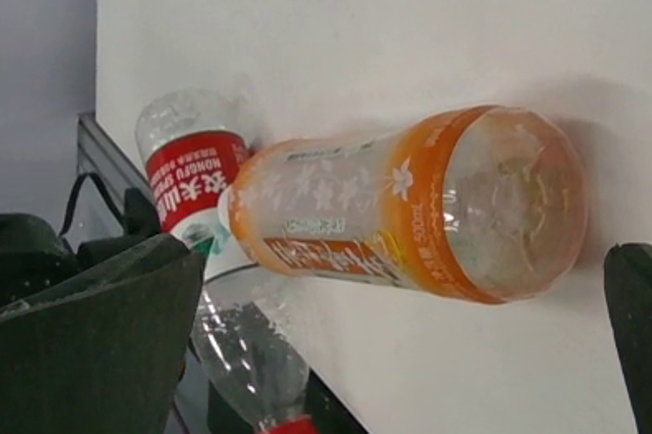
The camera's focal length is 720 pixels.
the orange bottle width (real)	5.3 cm
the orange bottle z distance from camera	21.4 cm
